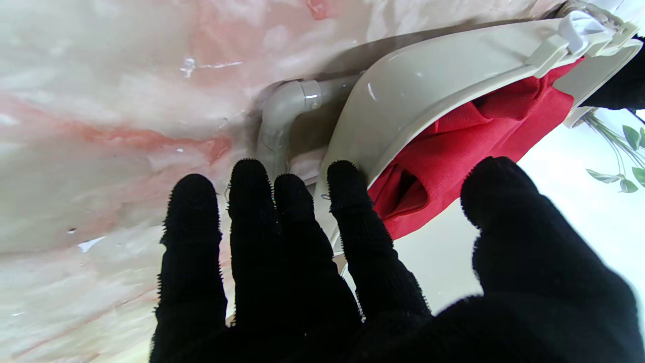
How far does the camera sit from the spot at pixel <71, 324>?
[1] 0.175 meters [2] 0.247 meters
[2]
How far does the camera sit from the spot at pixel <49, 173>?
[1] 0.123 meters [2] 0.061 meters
[1]
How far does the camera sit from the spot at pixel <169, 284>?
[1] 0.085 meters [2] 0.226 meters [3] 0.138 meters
[1]
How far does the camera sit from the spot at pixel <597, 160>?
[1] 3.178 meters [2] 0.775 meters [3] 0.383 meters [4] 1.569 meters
[2]
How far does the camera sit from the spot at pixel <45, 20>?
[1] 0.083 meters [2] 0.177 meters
[1]
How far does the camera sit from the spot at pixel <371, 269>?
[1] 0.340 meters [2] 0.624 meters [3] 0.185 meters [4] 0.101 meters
[4]
